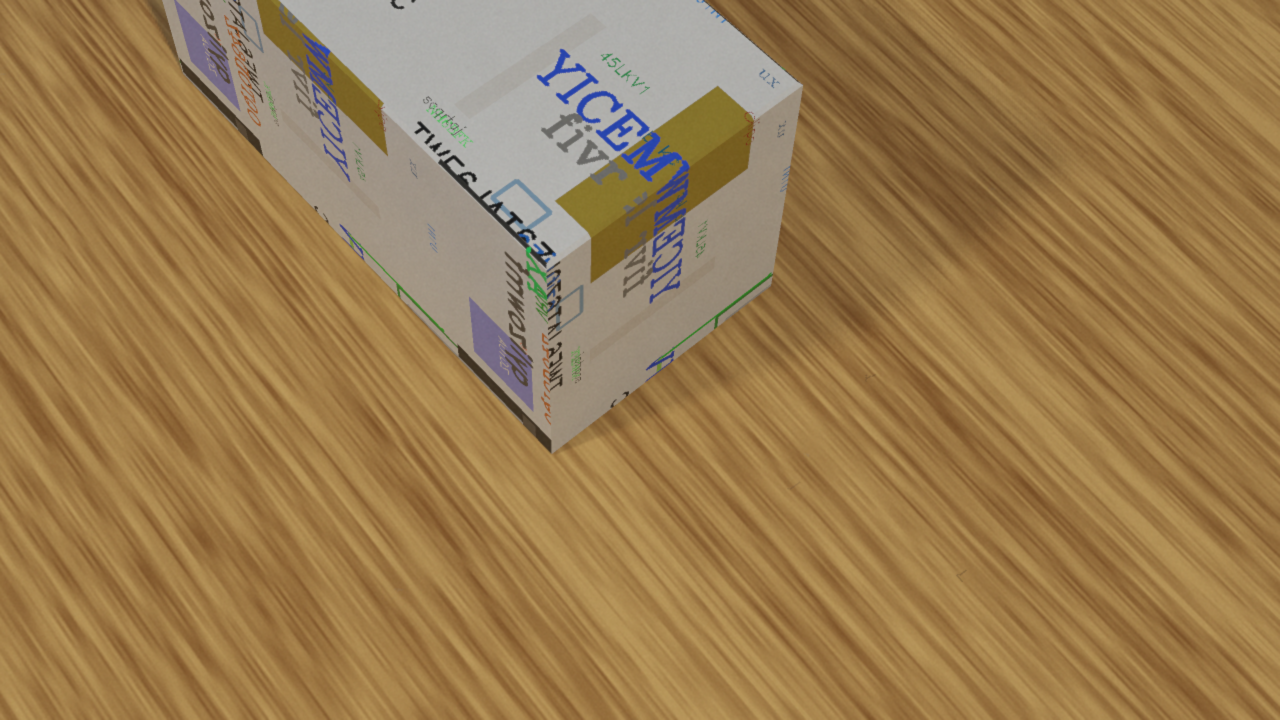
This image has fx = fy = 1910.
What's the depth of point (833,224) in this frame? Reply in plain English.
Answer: The camera is 418mm from point (833,224).
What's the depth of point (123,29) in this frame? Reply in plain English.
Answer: The camera is 440mm from point (123,29).
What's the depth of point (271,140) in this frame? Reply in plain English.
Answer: The camera is 410mm from point (271,140).
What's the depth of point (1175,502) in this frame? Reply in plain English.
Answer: The camera is 386mm from point (1175,502).
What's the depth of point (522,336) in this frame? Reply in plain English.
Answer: The camera is 358mm from point (522,336).
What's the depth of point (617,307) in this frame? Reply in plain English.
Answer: The camera is 359mm from point (617,307).
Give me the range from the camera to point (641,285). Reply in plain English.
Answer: The camera is 360mm from point (641,285).
